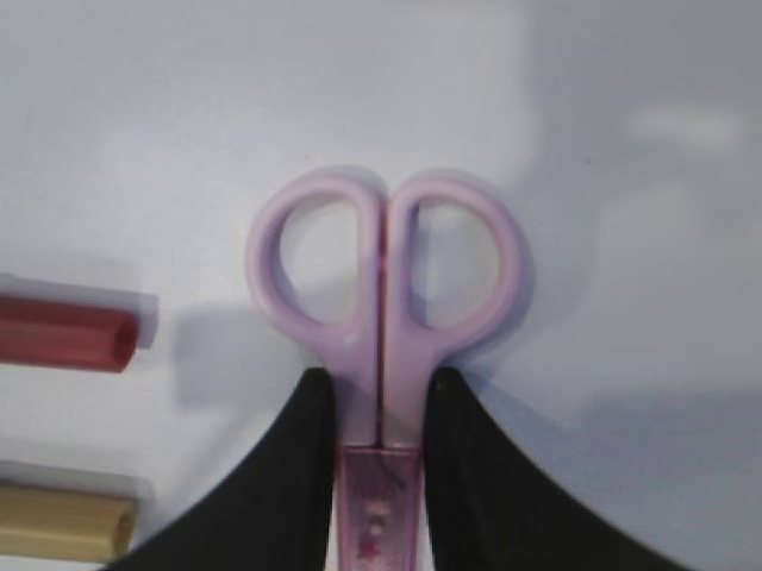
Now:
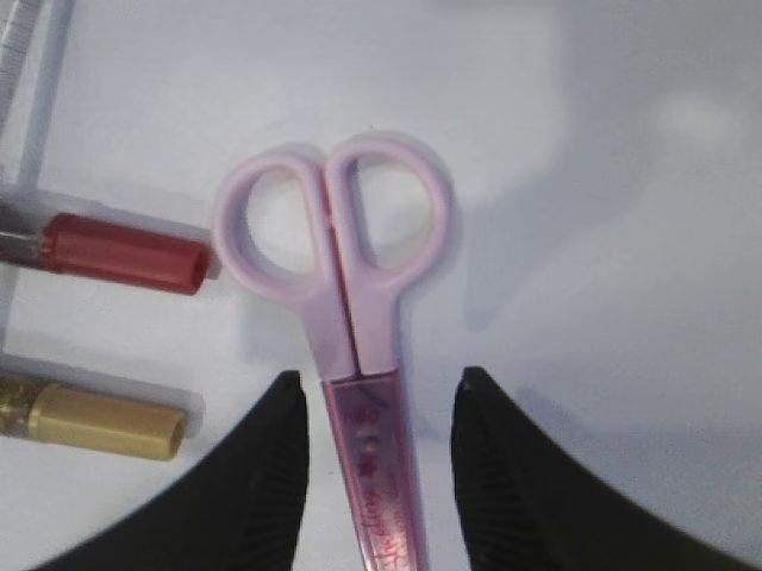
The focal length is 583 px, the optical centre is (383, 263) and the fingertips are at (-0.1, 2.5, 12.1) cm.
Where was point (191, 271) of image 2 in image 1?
[112, 347]
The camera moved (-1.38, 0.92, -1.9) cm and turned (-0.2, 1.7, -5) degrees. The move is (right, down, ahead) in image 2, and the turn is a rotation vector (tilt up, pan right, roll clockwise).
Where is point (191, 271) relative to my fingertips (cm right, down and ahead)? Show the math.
In image 1: (112, 347)
Lens distortion: small
Without the rotation = (112, 347) rotated by (0.2, -1.7, 5) degrees = (84, 321)
Shift in x = 84 - 191 = -107 px
Pixels from centre = 84 - 383 = -299 px
Depth = (focal length * move right - pixels from centre * move ahead) / shift = (583 * (-1.38) - (-299) * (-1.9)) / (-107) = (-804.54 - 568.1) / (-107) = -1372.64 / (-107) = 12.8 cm
Right of the camera = (x - centre x) * depth / focal length = (191 - 383) * 12.8 / 583 = -4.2 cm
Down from the camera = (y - centre y) * depth / focal length = (271 - 263) * 12.8 / 583 = 0.2 cm
Offset = (right, down, depth) - fingertips = (-4.2, 0.2, 12.8) - (-0.1, 2.5, 12.1) = (-4.1, -2.3, 0.7) cm
Would closing now pinch that exact spot? no
